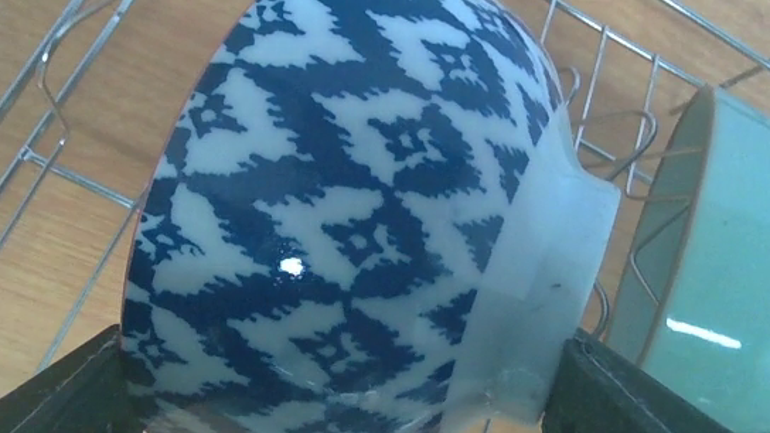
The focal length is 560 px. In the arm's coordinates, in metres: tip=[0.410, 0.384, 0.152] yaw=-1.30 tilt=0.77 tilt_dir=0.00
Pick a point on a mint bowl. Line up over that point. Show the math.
Mint bowl: pixel (721, 249)
Where the gripper would land: (344, 357)
Gap right in the picture ~ 0.106 m
Gap up in the picture ~ 0.023 m
Picture right, in the arm's axes = (cos(yaw), sin(yaw)) = (cos(-1.30), sin(-1.30)) = (0.267, -0.964)
Picture up, in the arm's axes = (-sin(yaw), cos(yaw)) = (0.964, 0.267)
Move = gap right * picture right + gap up * picture up = 0.106 * (0.267, -0.964) + 0.023 * (0.964, 0.267) = (0.050, -0.096) m
Goal = tip + move = (0.410, 0.384) + (0.050, -0.096) = (0.460, 0.288) m
Length of the move = sqrt(0.050**2 + (-0.096)**2) = 0.108 m
Lined up already (within 0.02 m)? 0.108 >= 0.02, so no
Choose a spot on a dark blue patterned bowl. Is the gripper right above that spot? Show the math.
Dark blue patterned bowl: pixel (346, 193)
Where the gripper would land: (344, 357)
Gap right in the picture ~ -0.007 m
Gap up in the picture ~ 0.022 m
Picture right, in the arm's axes = (cos(yaw), sin(yaw)) = (cos(-1.30), sin(-1.30)) = (0.267, -0.964)
Picture up, in the arm's axes = (-sin(yaw), cos(yaw)) = (0.964, 0.267)
Move = gap right * picture right + gap up * picture up = -0.007 * (0.267, -0.964) + 0.022 * (0.964, 0.267) = (0.019, 0.013) m
Goal = tip + move = (0.410, 0.384) + (0.019, 0.013) = (0.429, 0.397) m
Length of the move = sqrt(0.019**2 + 0.013**2) = 0.023 m
Lined up (within 0.02 m)? 0.023 >= 0.02, so no
